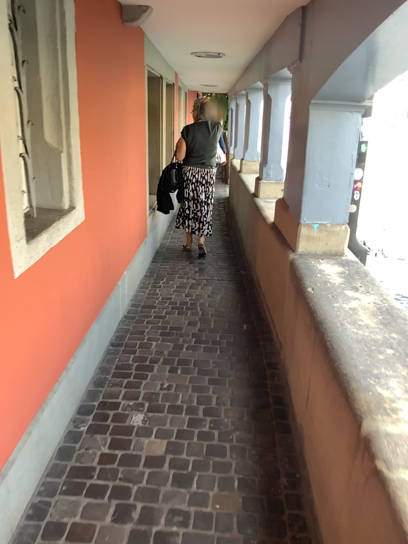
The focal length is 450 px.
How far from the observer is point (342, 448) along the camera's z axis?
139 cm

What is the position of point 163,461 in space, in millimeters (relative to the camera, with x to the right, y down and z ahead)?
(-173, 853, 1971)

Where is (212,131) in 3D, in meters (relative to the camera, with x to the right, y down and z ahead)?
(0.10, -1.39, 4.68)

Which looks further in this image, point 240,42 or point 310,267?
point 240,42

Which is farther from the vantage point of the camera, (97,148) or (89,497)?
(97,148)

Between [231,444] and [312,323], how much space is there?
2.24 ft

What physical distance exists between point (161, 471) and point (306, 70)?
214cm

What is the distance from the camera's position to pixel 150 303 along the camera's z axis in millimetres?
3625

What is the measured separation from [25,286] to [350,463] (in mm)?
1234

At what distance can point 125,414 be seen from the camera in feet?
7.46

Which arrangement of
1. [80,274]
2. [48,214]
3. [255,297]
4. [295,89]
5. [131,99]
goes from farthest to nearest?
1. [255,297]
2. [131,99]
3. [295,89]
4. [80,274]
5. [48,214]

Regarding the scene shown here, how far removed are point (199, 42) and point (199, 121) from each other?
770 mm

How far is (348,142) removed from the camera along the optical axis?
2.57 meters

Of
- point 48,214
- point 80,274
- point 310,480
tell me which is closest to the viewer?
point 310,480

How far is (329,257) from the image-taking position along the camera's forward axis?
2.65m

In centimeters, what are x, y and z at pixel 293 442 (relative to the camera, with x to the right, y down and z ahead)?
(41, 81, 207)

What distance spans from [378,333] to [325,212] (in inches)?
44.3

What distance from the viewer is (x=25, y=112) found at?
6.41 ft

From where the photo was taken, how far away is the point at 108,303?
2973mm

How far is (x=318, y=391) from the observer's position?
69.8 inches

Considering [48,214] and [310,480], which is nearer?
[310,480]

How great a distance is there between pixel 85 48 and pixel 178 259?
2645 mm

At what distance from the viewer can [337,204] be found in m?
2.69
